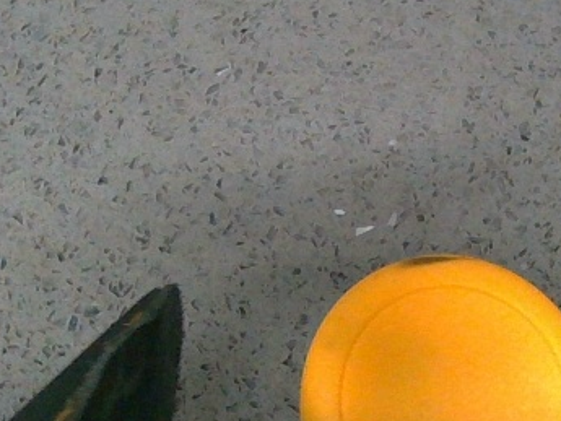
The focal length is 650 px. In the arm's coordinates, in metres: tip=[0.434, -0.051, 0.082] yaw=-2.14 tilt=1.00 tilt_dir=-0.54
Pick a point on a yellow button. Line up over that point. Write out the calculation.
Yellow button: pixel (449, 397)
Going straight down, the gripper lands at: (381, 300)
Gap right in the picture: about 0.006 m
Gap up in the picture: about -0.017 m
Picture right, in the arm's axes = (cos(yaw), sin(yaw)) = (cos(-2.14), sin(-2.14)) = (-0.539, -0.842)
Picture up, in the arm's axes = (-sin(yaw), cos(yaw)) = (0.842, -0.539)
Move = gap right * picture right + gap up * picture up = 0.006 * (-0.539, -0.842) + (-0.017) * (0.842, -0.539) = (-0.018, 0.004) m
Target = tip + move = (0.434, -0.051) + (-0.018, 0.004) = (0.416, -0.047) m
Distance to move = sqrt((-0.018)^2 + 0.004^2) = 0.018 m
Lined up to begin with (within 0.02 m)? 0.018 < 0.02, so yes
